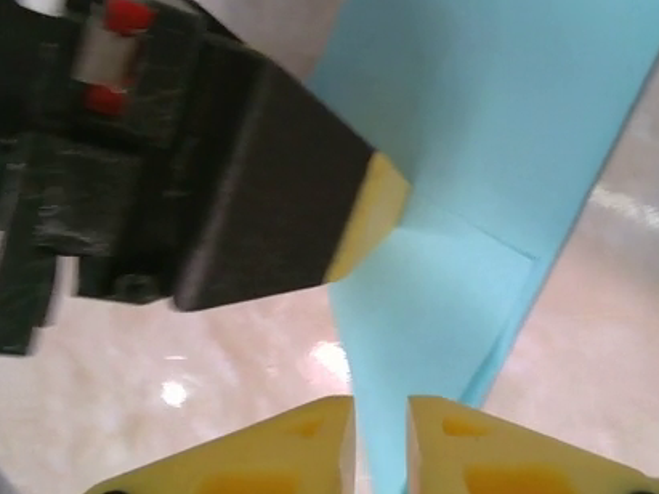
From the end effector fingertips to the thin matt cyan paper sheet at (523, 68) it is 0.111 meters.
